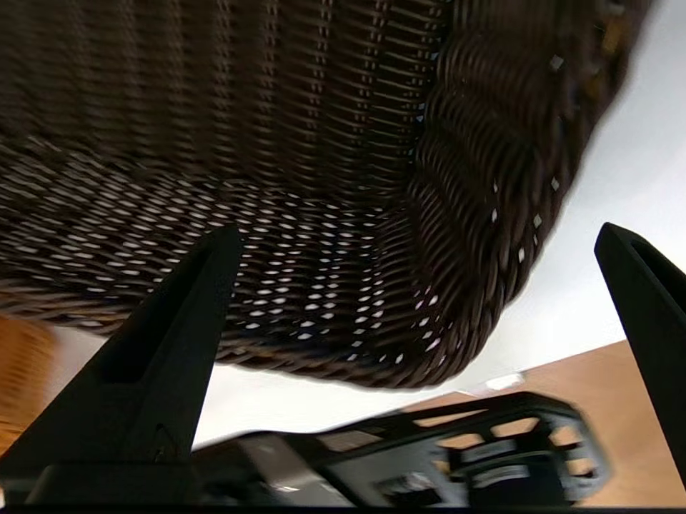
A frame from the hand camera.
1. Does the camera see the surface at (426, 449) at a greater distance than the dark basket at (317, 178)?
Yes.
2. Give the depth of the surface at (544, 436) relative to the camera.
33.3 centimeters.
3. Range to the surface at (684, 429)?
8.5 centimeters.
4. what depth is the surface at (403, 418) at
36.6 centimeters.
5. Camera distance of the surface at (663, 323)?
9.1 centimeters.
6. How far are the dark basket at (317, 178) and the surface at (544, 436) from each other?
25.3 centimeters.
